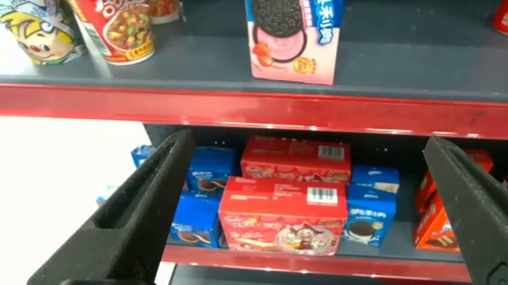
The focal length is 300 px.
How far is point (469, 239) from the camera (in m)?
0.091
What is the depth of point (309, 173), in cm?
62.5
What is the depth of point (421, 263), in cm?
64.5
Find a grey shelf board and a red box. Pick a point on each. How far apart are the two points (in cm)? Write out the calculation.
Grey shelf board: at (422, 50), depth ~ 41.0 cm
Red box: at (282, 216), depth ~ 55.7 cm
Gap in the image plane ~ 32.0 cm
Depth gap = 55.7 - 41.0 = 14.7 cm
Distance = sqrt(gap in the image plane**2 + depth gap**2) = sqrt(32.0**2 + 14.7**2) = 35.2 cm
